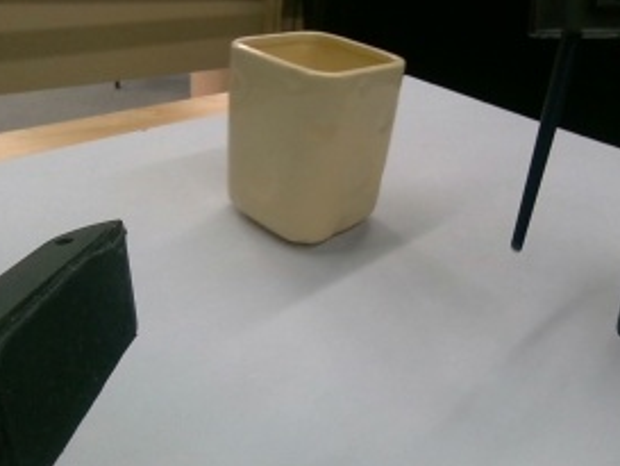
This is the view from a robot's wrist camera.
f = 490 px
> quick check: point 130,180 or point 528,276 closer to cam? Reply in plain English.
Point 528,276 is the nearer one.
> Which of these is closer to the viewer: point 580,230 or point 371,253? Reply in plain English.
Point 371,253 is the nearer one.
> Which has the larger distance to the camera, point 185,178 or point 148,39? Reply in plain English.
The more distant is point 148,39.
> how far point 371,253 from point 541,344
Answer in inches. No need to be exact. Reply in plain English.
About 4in, straight-line.
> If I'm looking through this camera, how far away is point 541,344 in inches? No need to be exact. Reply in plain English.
Looks like 10in.
